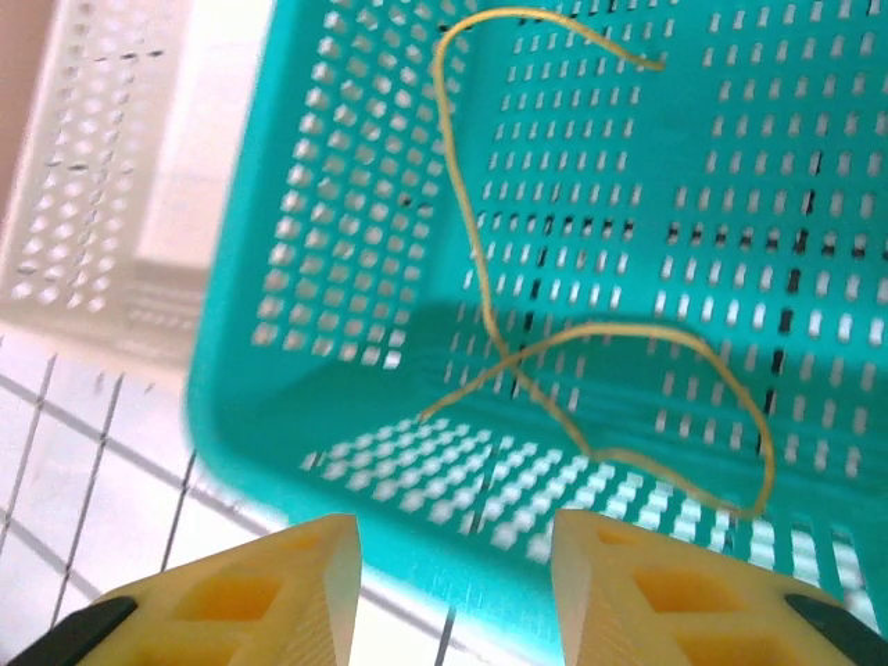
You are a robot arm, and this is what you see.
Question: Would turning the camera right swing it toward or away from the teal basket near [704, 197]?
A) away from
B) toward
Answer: B

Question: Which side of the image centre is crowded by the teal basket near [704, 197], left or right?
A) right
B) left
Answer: A

